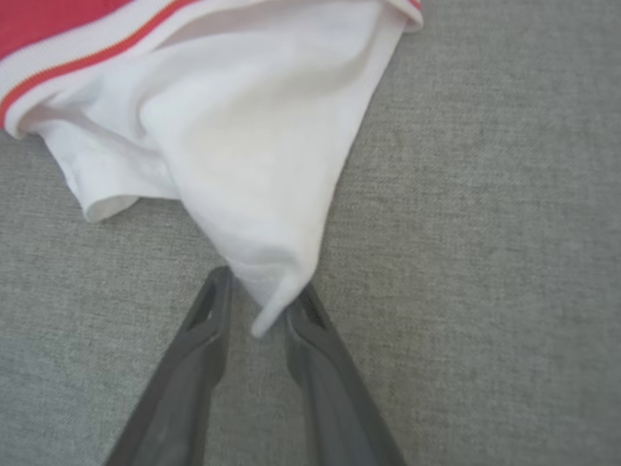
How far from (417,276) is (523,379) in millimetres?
37

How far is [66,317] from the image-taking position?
0.338 ft

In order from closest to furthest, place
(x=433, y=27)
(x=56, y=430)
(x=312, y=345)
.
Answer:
(x=312, y=345), (x=56, y=430), (x=433, y=27)

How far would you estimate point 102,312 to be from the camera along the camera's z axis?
103 millimetres

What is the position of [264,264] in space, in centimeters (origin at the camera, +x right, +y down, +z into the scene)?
(-1.2, 0.8, 9.1)

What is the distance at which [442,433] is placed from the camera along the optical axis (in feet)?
0.30

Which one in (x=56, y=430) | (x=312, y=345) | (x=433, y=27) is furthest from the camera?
(x=433, y=27)

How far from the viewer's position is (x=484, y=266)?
0.10 m

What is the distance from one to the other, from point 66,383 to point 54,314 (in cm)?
2.2

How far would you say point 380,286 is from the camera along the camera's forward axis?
3.90 inches

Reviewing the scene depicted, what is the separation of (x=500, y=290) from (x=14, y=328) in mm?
146

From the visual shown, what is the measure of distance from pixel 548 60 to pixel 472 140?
41 mm

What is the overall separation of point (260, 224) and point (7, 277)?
91mm

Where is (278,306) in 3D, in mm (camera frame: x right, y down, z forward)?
(-8, 19, 90)

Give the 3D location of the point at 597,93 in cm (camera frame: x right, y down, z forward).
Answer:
(8.7, -4.2, 11.8)

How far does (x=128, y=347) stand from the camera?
0.10 metres

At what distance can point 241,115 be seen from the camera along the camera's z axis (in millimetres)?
100

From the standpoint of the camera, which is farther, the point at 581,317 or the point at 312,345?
the point at 581,317

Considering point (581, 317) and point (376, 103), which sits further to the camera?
point (376, 103)

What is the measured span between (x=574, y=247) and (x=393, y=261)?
4.7cm

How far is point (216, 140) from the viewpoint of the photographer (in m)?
0.10

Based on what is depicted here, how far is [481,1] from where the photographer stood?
0.452ft
